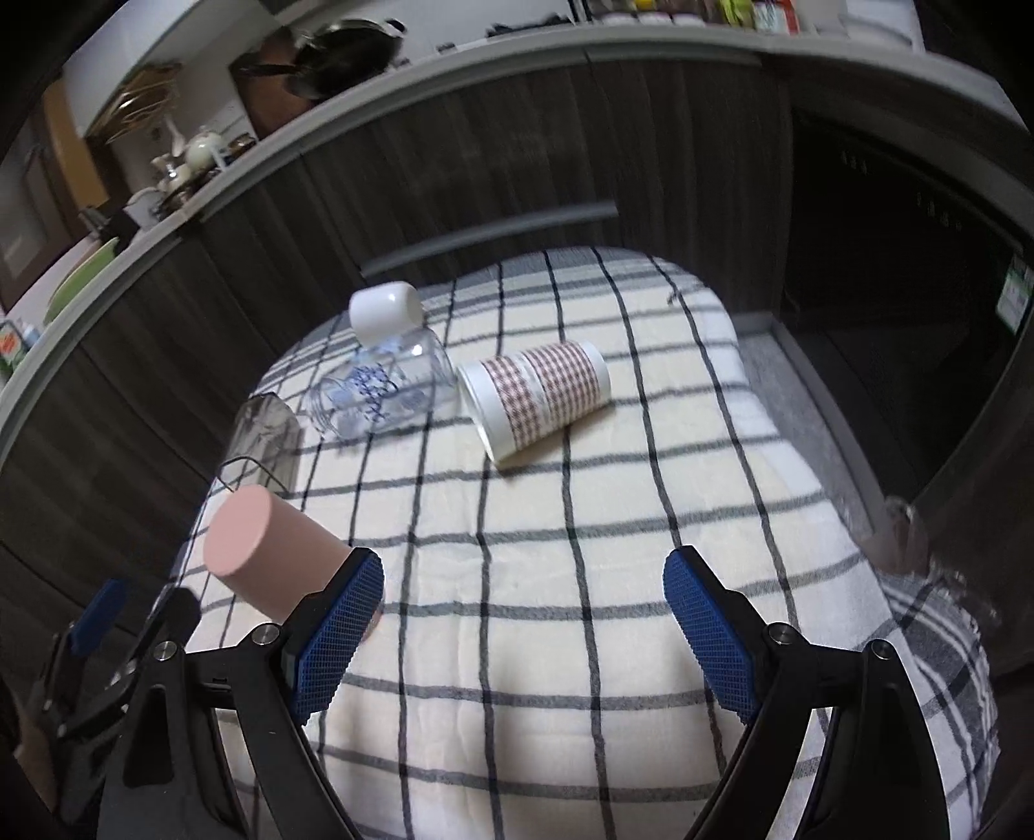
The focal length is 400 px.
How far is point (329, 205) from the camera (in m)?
0.673
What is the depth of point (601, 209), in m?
0.708
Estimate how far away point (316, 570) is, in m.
0.188
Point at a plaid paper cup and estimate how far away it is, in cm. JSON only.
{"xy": [518, 398], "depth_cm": 24.7}
